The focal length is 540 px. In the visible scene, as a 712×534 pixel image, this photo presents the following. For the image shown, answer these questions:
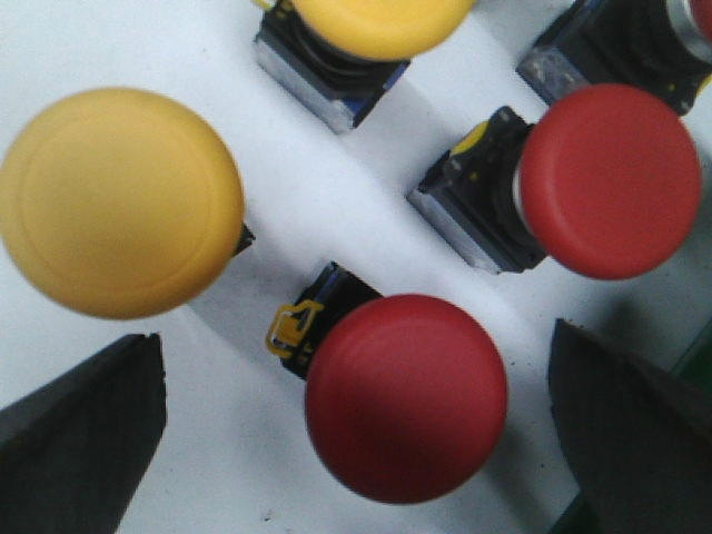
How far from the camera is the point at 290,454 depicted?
0.170 m

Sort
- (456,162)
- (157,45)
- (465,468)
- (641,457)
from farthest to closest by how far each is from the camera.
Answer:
1. (157,45)
2. (456,162)
3. (465,468)
4. (641,457)

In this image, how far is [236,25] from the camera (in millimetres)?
165

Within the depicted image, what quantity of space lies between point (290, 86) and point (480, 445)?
110 millimetres

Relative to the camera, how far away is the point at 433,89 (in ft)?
0.582

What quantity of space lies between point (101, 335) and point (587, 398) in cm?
13.1

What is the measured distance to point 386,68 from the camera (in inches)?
5.42

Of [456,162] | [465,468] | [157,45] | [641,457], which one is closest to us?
[641,457]

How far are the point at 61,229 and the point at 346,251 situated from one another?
0.097 metres

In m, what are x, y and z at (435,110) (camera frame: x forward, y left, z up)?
(0.178, -0.026, 0.043)

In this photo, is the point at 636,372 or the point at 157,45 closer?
the point at 636,372

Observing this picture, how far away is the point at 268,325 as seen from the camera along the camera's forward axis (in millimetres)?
168

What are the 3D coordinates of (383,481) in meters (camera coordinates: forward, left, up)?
(0.097, -0.005, -0.042)

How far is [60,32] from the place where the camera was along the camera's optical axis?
156mm

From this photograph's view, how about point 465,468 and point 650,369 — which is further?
point 465,468

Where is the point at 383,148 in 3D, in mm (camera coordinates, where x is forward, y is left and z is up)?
(174, -8, 30)

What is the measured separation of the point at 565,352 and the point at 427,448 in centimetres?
3.0

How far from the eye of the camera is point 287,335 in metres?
0.134

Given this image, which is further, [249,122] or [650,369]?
[249,122]

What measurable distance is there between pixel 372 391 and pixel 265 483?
0.091 metres

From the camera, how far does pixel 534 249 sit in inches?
5.58

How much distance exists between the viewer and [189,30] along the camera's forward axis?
163mm
